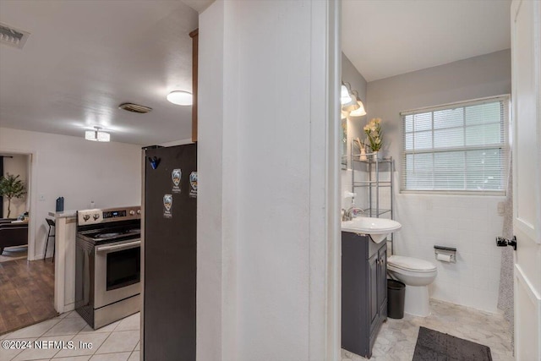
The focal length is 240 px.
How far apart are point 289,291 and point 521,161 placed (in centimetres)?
116

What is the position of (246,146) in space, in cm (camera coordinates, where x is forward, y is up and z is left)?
(104, 15, 10)

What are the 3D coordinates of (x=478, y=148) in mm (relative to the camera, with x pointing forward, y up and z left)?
(2594, 348, -2248)

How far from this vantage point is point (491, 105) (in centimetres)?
254

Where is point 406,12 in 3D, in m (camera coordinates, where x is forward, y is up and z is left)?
(1.91, 1.34, -1.08)

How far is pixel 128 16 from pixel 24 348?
276 cm

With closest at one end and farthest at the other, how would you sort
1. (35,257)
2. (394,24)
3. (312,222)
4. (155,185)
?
(312,222), (155,185), (394,24), (35,257)

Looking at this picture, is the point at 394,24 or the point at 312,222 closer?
the point at 312,222

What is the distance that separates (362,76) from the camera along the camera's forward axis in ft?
9.88

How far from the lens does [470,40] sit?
2.30m

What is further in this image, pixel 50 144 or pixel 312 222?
pixel 50 144

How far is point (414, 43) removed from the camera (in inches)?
92.6

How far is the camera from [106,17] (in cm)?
148

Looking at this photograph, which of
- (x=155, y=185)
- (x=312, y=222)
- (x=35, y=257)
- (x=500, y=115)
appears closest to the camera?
(x=312, y=222)

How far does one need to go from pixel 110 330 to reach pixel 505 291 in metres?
3.78

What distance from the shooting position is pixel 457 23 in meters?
2.07

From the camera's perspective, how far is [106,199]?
574 centimetres

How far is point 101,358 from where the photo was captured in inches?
74.6

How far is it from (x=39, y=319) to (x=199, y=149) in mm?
2839

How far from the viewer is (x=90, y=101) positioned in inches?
115

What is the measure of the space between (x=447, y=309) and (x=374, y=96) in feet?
8.44

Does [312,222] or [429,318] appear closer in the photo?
[312,222]

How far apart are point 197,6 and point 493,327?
3397 mm
